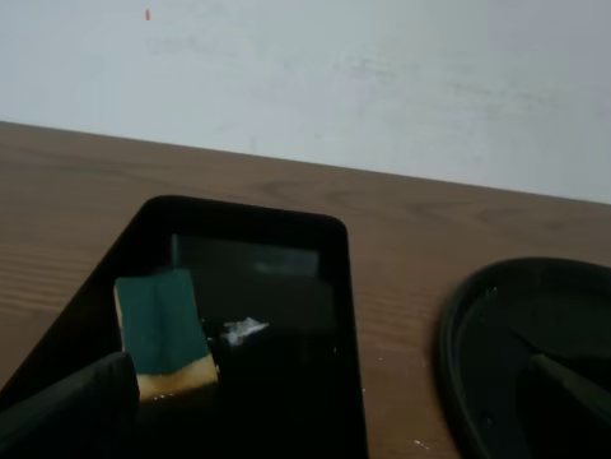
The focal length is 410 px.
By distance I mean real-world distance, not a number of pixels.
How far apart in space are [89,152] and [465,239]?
19.38 inches

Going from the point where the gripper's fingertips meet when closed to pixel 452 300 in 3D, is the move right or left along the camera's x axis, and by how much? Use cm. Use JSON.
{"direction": "right", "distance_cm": 12.7}

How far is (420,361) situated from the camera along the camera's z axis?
31.7 centimetres

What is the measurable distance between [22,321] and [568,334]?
1.455 ft

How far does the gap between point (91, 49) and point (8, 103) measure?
0.153m

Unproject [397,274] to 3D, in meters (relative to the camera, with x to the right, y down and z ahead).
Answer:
(0.092, 0.045, 0.407)

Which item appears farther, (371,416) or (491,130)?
(491,130)

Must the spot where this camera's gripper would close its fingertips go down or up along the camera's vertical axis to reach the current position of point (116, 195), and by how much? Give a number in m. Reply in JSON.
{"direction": "up", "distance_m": 0.071}

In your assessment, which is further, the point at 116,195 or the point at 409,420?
the point at 116,195

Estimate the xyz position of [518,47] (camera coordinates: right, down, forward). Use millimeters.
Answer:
(276, -234, 516)

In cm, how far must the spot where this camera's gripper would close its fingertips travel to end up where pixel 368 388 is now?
21.4

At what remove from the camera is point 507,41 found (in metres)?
0.513

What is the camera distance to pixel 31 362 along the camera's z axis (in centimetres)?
24.1

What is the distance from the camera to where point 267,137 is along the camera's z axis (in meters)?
0.592

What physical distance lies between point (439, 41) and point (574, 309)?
0.354 metres

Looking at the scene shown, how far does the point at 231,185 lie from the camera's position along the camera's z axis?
1.720ft

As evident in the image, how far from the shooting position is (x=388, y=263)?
42.3 cm

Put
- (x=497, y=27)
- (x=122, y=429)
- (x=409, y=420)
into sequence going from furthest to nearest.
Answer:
(x=497, y=27)
(x=409, y=420)
(x=122, y=429)

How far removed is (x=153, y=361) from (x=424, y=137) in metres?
0.468

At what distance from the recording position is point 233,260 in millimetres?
393

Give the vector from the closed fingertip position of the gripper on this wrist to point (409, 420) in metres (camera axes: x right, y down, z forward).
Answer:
(0.065, 0.093, 0.176)

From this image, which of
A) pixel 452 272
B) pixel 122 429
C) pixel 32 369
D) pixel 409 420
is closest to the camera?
pixel 122 429

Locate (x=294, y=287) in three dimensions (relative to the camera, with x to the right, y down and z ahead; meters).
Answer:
(-0.009, 0.052, 0.371)

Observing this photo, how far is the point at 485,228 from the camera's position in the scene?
20.09 inches

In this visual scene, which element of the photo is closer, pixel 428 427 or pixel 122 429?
pixel 122 429

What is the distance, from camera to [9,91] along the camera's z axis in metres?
0.577

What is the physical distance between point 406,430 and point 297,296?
141 millimetres
